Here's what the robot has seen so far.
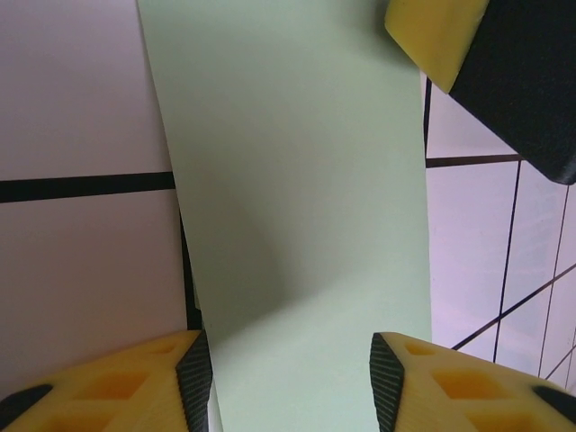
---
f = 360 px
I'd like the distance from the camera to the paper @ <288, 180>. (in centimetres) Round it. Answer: 10 cm.
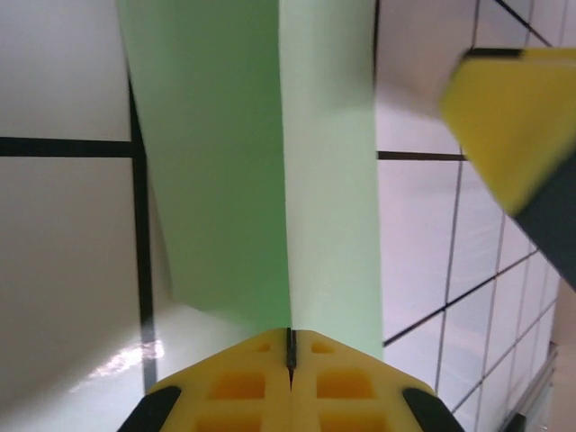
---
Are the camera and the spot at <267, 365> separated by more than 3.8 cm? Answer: Yes.
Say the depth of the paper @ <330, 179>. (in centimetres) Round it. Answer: 14 cm.
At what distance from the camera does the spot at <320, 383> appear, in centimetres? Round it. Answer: 7 cm.
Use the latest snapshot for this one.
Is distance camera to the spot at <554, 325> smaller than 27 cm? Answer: No.
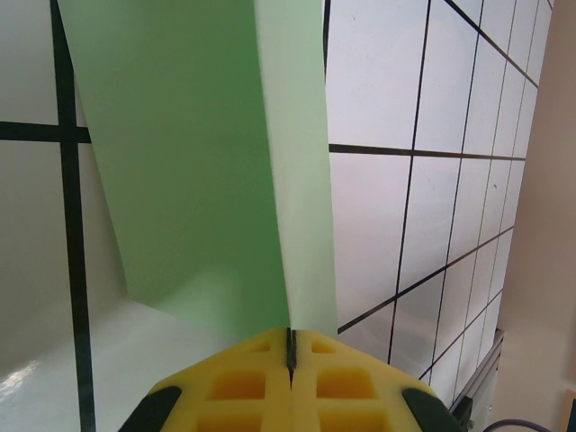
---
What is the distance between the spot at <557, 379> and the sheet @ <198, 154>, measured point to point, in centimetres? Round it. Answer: 76 cm.
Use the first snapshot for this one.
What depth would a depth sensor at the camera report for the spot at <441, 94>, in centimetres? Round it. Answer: 14 cm.
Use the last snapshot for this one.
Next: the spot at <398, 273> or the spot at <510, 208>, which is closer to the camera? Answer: The spot at <398, 273>.
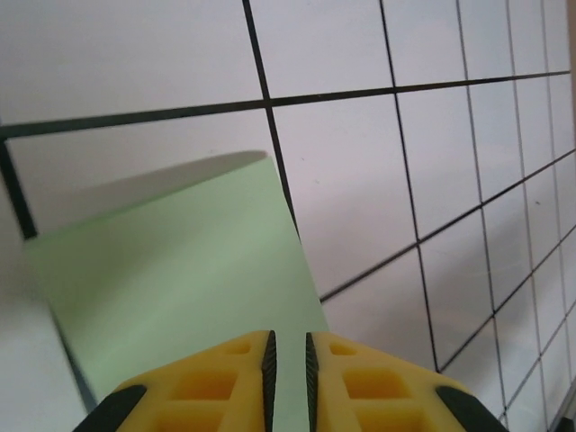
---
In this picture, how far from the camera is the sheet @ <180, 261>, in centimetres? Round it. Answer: 14 cm.
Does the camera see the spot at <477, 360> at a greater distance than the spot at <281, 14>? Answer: Yes.
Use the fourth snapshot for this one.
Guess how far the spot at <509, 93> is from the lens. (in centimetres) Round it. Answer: 33 cm.
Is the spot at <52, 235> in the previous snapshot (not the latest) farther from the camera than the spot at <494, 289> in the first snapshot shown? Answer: No.
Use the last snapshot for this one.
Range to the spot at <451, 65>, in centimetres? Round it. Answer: 26 cm.
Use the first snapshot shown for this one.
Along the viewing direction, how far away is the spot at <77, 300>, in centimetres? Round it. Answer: 7 cm.
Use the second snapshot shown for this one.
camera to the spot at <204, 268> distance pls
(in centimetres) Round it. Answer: 11 cm.
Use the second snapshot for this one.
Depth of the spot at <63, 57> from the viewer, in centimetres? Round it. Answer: 8 cm.
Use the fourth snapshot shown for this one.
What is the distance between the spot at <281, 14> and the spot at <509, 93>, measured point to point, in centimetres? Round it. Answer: 27 cm.
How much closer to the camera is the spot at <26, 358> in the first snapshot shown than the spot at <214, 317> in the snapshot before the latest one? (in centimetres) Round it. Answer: 3 cm.
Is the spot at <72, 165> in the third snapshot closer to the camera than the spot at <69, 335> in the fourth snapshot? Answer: Yes.
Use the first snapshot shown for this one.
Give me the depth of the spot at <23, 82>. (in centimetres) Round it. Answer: 6 cm.
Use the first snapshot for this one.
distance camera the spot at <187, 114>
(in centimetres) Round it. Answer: 8 cm.
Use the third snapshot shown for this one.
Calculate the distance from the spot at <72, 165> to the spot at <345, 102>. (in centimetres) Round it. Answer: 12 cm.
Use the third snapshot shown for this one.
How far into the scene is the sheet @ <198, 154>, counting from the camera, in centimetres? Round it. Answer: 8 cm.
